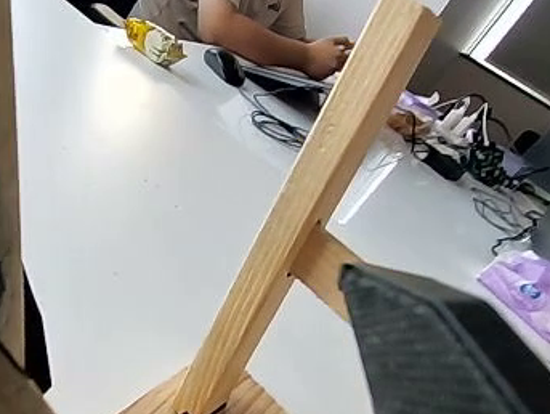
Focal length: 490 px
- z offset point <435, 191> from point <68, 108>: 53 centimetres
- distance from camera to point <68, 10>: 73 centimetres
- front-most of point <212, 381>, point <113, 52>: point <212, 381>
